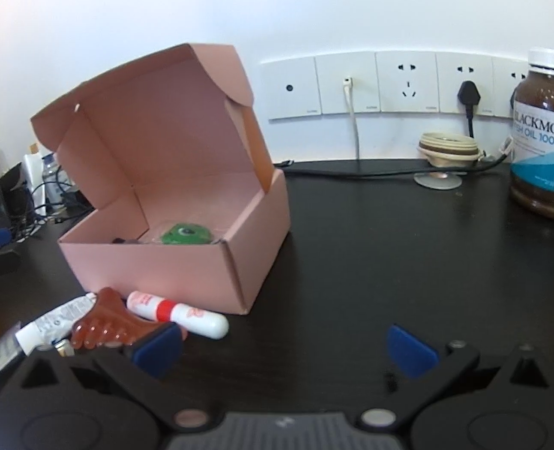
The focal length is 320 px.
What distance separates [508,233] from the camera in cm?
22.6

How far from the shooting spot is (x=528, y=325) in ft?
0.462

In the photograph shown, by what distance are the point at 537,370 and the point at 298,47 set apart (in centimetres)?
45.8

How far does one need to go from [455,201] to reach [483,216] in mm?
39

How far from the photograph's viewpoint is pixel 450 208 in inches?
11.01

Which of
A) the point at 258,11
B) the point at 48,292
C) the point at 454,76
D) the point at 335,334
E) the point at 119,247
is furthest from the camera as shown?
the point at 258,11

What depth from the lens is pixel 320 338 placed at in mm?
173

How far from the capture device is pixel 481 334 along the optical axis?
14.7 cm

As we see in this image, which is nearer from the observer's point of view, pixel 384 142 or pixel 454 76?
pixel 454 76

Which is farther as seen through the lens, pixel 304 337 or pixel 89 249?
pixel 89 249

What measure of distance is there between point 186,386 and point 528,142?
34.1 cm

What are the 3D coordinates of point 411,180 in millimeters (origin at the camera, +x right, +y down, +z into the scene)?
(159, -55, 352)

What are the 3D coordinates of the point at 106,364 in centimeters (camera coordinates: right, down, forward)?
(-4.6, 3.6, 7.0)

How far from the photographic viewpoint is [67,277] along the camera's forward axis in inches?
11.30

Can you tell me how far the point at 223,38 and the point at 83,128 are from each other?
0.923 ft

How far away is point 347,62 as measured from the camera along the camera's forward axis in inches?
15.45

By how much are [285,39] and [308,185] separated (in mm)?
225

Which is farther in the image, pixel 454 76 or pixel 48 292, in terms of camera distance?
pixel 454 76

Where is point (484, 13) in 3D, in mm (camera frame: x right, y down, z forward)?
(276, -297, 291)

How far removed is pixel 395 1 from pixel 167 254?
42.0 centimetres

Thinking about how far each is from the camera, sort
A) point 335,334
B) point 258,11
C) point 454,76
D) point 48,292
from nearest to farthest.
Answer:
point 335,334 < point 48,292 < point 454,76 < point 258,11

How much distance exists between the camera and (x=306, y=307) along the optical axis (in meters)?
0.198

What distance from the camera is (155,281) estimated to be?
0.203 meters
